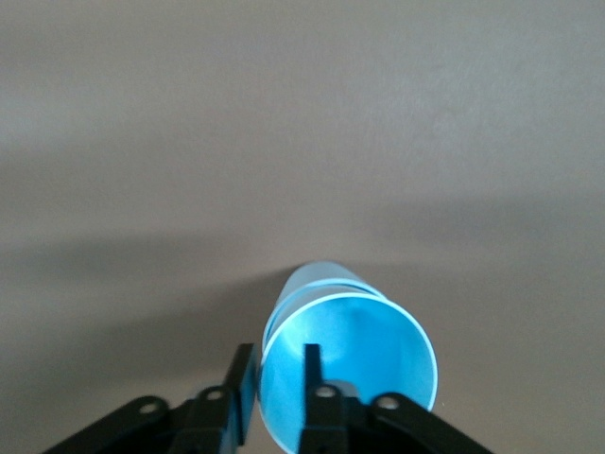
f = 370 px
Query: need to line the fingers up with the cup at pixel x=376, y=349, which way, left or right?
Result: right
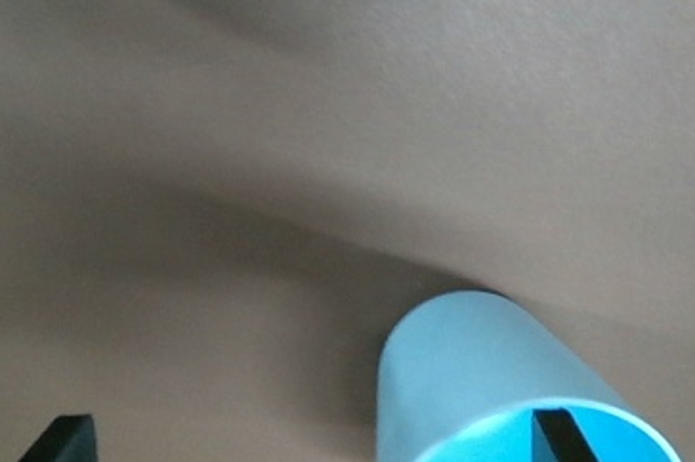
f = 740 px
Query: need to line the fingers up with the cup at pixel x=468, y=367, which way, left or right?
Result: right
